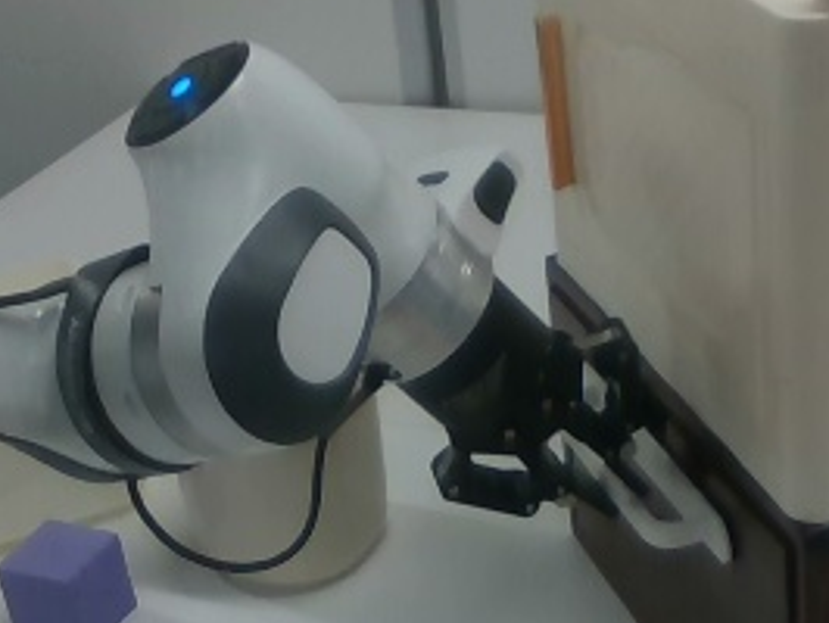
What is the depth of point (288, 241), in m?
0.81
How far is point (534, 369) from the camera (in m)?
0.94
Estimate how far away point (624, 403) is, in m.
0.99
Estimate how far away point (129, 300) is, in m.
0.82
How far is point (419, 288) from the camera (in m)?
0.88
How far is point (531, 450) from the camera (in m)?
0.99
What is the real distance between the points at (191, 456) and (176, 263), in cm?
9.0
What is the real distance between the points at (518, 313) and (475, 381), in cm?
4.3
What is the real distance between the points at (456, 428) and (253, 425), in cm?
17.9
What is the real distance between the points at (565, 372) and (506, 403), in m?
0.05
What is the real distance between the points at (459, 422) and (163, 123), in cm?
22.6
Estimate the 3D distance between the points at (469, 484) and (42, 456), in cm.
23.8
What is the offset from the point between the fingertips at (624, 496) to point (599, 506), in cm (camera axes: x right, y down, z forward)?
-1.6, 0.5, -1.5
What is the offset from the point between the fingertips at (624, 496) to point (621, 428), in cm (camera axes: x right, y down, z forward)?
-0.8, -3.6, -4.9
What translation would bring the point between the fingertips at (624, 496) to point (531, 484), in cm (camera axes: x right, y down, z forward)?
-5.4, -0.6, -2.8
